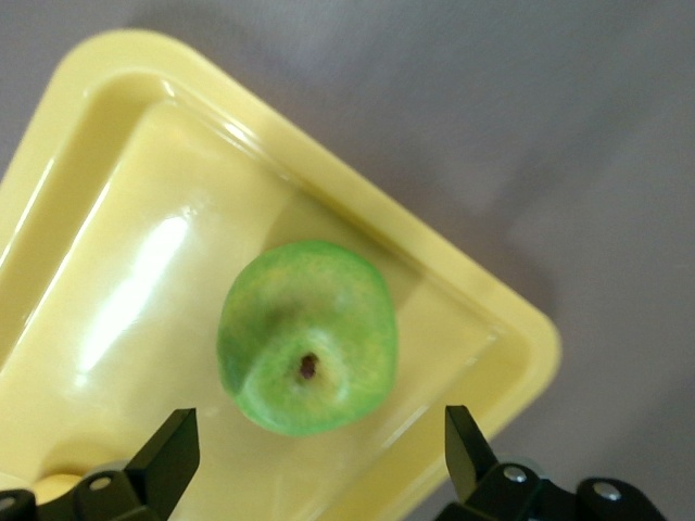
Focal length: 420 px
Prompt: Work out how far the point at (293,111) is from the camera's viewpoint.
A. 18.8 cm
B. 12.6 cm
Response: A

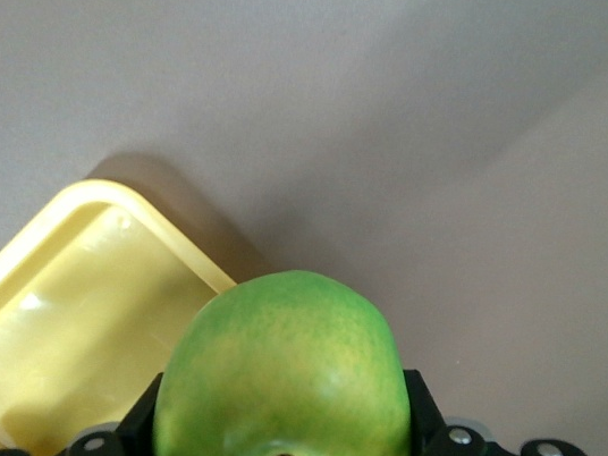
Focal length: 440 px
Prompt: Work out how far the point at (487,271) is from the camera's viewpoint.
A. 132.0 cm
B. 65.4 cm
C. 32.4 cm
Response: C

